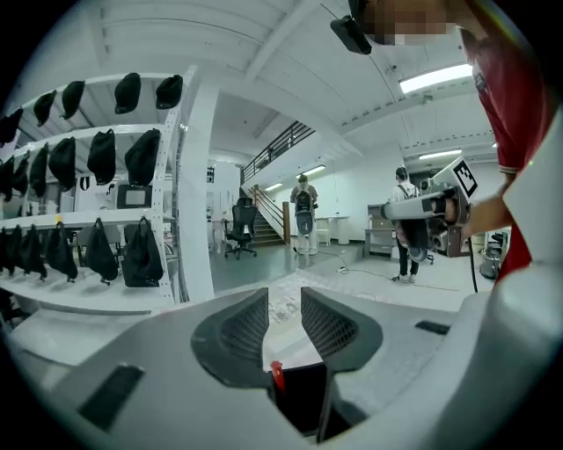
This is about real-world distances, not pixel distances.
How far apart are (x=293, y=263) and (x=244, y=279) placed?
36.13 inches

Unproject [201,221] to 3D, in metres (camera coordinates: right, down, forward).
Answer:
(-0.686, -0.021, 1.016)

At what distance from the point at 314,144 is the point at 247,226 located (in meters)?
2.55

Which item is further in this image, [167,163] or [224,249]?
[224,249]

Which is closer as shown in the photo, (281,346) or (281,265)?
(281,346)

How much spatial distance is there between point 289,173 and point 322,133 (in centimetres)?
258.1

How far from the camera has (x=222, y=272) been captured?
67.78 inches

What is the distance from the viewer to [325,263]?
2150 millimetres

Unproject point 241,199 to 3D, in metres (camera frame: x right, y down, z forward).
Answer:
(-0.744, -0.457, 2.316)

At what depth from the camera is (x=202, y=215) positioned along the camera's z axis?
3.385 feet

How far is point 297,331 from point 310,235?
2609mm

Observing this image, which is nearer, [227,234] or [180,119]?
[180,119]

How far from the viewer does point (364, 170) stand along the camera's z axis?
3.13m

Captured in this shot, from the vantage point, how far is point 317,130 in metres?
2.13

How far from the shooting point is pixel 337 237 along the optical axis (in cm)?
376.9

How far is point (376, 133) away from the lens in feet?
7.51

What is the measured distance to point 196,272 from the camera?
3.139ft
